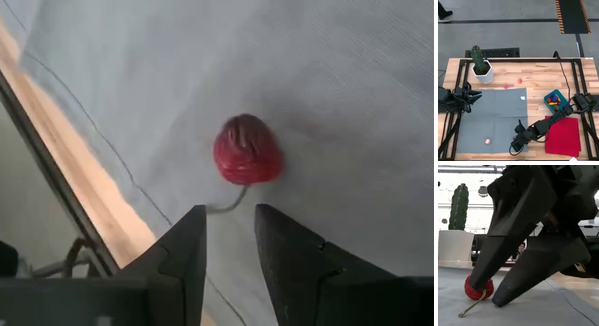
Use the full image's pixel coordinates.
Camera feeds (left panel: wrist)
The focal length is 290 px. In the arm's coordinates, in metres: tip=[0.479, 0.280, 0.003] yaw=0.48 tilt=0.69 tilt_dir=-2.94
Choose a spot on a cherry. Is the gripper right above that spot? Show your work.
Cherry: pixel (247, 149)
Spot straight below the gripper: (243, 209)
Gap right in the picture ≈ 0.009 m
Gap up in the picture ≈ 0.027 m
Picture right, in the arm's axes = (cos(yaw), sin(yaw)) = (cos(0.48), sin(0.48)) = (0.887, 0.462)
Picture up, in the arm's axes = (-sin(yaw), cos(yaw)) = (-0.462, 0.887)
Move = gap right · picture right + gap up · picture up = 0.009 · (0.887, 0.462) + 0.027 · (-0.462, 0.887) = (-0.004, 0.028) m
Goal = tip + move = (0.479, 0.280) + (-0.004, 0.028) = (0.475, 0.308) m
Distance to move = √((-0.004)² + 0.028²) = 0.028 m
Lined up (within 0.02 m)? 0.028 ≥ 0.02, so no
